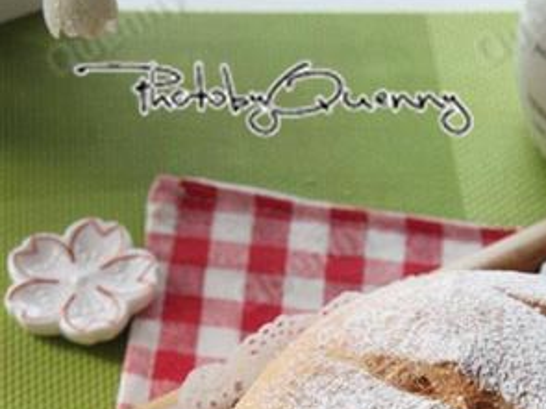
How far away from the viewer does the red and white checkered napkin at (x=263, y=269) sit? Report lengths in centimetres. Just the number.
77.9

